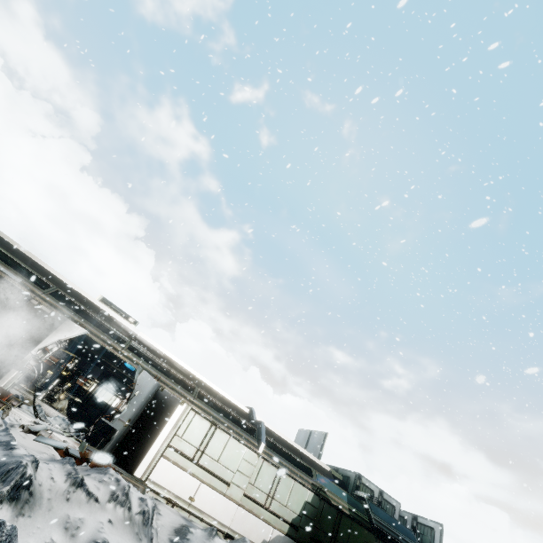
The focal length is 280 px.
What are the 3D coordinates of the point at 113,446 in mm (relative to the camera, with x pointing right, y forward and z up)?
(-5408, 9854, -5989)

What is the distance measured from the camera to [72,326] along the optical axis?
10134mm

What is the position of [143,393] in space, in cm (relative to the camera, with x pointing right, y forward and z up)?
(-473, 1061, -451)

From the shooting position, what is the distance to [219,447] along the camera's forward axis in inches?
452

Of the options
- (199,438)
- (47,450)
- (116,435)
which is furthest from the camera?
(199,438)

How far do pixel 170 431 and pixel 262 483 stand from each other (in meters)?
4.39

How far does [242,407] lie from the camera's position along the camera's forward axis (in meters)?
15.6

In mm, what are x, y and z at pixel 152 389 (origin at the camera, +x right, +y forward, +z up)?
(-4544, 10939, -4517)

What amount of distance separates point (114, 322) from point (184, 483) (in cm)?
745

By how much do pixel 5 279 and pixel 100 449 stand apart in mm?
6705

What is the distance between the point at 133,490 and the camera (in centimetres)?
771

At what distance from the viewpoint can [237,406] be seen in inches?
597

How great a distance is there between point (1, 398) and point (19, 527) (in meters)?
5.00

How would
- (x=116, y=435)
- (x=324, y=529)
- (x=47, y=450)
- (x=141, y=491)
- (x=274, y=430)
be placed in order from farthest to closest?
(x=274, y=430) > (x=324, y=529) > (x=116, y=435) > (x=141, y=491) > (x=47, y=450)

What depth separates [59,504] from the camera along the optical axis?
19.2ft

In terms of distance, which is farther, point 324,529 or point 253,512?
point 324,529

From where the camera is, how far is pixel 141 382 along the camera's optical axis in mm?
10481

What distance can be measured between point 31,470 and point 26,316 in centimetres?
646

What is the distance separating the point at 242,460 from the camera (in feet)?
38.5

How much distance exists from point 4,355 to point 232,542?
926 centimetres

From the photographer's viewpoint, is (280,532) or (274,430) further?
(274,430)

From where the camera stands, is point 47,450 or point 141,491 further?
point 141,491

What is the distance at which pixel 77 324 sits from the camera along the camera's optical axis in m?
11.0
